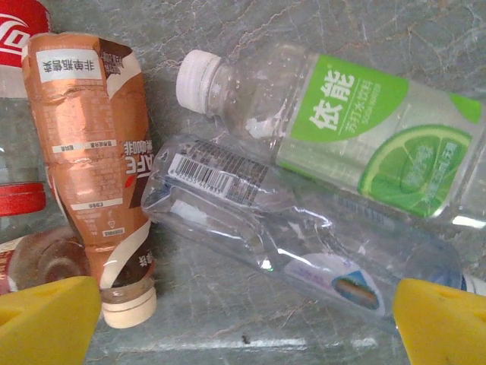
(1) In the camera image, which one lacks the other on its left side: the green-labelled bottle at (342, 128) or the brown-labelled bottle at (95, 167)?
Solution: the brown-labelled bottle
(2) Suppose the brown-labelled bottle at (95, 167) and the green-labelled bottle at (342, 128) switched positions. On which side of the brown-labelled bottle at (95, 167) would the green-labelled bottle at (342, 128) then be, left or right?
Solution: left
